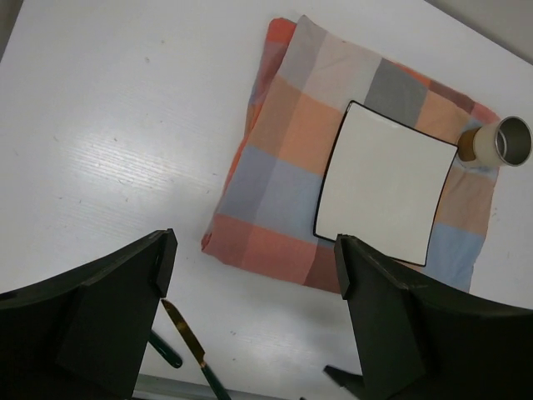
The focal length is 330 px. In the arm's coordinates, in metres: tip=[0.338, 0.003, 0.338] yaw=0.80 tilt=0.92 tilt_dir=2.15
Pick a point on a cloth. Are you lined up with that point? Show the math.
Cloth: at (311, 72)
Going straight down, the gripper lands at: (199, 215)
Gap right in the picture ≈ 0.157 m
Gap up in the picture ≈ 0.209 m
Picture right, in the arm's axes = (cos(yaw), sin(yaw)) = (cos(0.80), sin(0.80)) = (0.697, 0.717)
Picture up, in the arm's axes = (-sin(yaw), cos(yaw)) = (-0.717, 0.697)
Move = gap right * picture right + gap up * picture up = 0.157 * (0.697, 0.717) + 0.209 * (-0.717, 0.697) = (-0.040, 0.258) m
Target = tip + move = (0.338, 0.003) + (-0.040, 0.258) = (0.298, 0.261) m
Distance to move = sqrt((-0.040)^2 + 0.258^2) = 0.261 m
Lined up (within 0.02 m)? 0.261 >= 0.02, so no
